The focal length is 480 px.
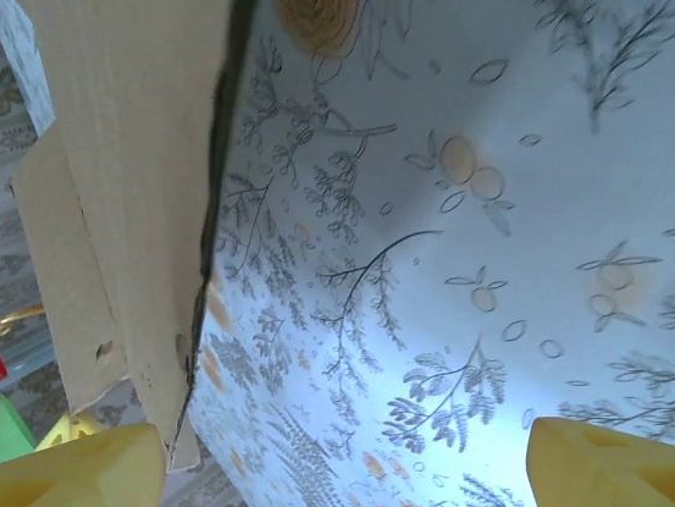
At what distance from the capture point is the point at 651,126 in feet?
0.28

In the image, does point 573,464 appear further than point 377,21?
No

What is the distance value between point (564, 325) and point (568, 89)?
0.194ft

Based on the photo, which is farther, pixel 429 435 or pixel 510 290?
pixel 429 435

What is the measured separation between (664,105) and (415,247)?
8.0 cm

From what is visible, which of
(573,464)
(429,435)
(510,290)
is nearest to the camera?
(573,464)

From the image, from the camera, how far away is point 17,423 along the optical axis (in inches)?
20.46

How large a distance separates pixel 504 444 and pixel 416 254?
0.07 metres

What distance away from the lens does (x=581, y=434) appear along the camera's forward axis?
0.08 meters

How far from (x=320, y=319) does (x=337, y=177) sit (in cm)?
8.6

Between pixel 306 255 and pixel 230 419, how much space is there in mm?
360

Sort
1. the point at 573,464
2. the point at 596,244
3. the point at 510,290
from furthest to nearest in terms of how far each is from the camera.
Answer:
the point at 510,290, the point at 596,244, the point at 573,464

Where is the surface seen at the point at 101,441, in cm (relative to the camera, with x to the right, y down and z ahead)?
(-4.1, 3.3, 8.2)

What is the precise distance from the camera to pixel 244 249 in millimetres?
260

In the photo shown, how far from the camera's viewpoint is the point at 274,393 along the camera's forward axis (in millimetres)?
343

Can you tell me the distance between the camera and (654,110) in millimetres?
85

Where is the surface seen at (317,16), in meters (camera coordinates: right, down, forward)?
(-0.006, -0.068, 0.138)

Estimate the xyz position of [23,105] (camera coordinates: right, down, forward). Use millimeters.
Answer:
(-376, -177, 571)

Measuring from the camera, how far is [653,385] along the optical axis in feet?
0.36

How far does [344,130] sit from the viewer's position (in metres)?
0.15

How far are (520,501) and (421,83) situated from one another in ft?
0.50

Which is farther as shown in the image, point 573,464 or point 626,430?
point 626,430

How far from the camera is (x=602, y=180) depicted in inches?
3.86
